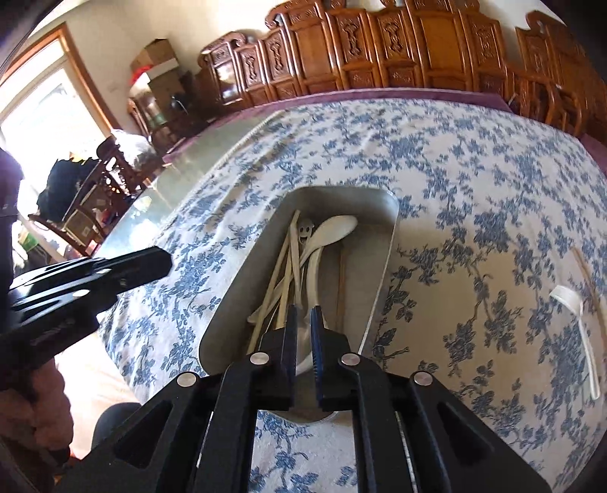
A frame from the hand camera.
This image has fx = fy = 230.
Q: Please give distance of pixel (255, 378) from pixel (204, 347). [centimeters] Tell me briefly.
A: roughly 12.5 cm
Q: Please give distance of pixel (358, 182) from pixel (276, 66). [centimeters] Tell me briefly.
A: roughly 134.6 cm
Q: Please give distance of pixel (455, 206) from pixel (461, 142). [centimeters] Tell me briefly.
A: roughly 18.3 cm
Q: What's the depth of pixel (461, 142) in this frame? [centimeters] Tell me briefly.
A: 30.5 cm or so.
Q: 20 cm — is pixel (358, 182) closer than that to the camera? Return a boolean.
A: false
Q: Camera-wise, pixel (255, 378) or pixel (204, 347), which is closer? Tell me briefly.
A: It's pixel (255, 378).
